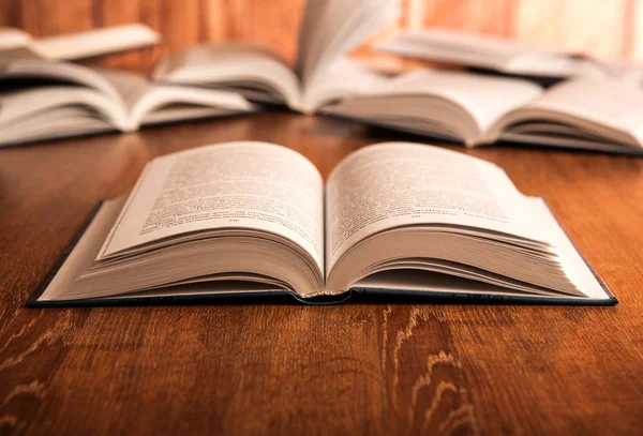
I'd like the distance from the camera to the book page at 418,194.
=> About 26.0 in.
